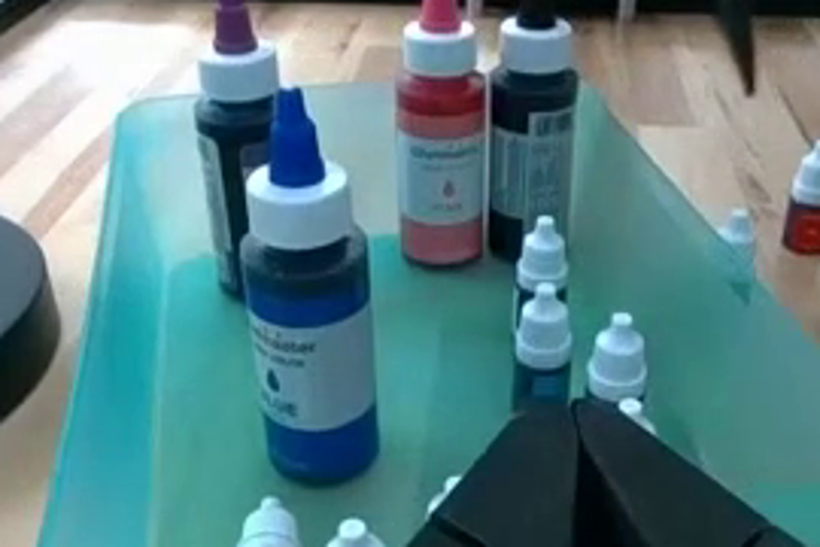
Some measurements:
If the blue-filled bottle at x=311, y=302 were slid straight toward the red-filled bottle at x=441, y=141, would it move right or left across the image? Right
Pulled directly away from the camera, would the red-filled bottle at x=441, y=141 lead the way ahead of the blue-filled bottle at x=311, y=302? Yes
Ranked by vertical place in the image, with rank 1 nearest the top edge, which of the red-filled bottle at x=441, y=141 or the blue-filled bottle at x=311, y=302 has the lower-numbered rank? The red-filled bottle
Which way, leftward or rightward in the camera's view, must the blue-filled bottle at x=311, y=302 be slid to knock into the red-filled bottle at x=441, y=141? Rightward
